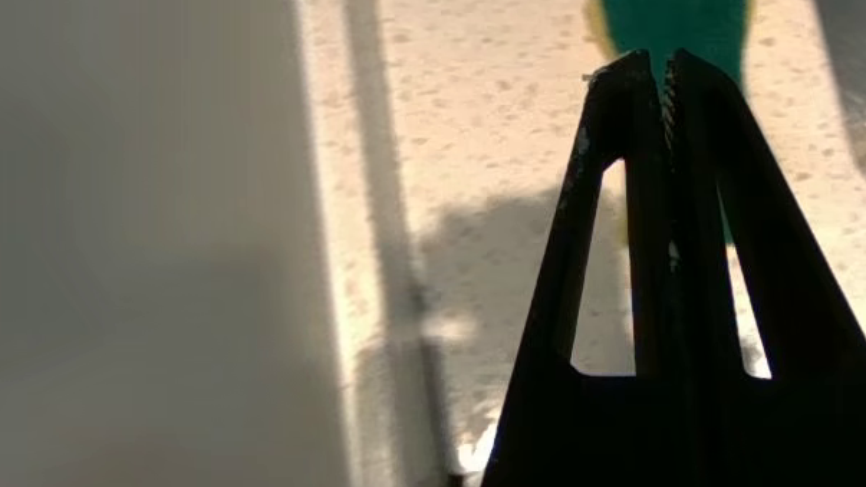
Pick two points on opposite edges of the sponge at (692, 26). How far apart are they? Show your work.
Actual size ≈ 5.4 cm
Edge pixels: (592, 36), (748, 22)
Apparent size = √((748 - 592)² + (36 - 22)²) = 157 px
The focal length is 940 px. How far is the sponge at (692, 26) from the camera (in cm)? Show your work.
Depth = focal length × actual size / apparent size = 940 × 5.4 / 157 = 32.3 cm
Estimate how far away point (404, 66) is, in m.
0.338
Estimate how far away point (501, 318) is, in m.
0.315
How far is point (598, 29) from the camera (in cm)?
33.5
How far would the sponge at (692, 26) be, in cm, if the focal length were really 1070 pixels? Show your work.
Depth = focal length × actual size / apparent size = 1070 × 5.4 / 157 = 36.8 cm
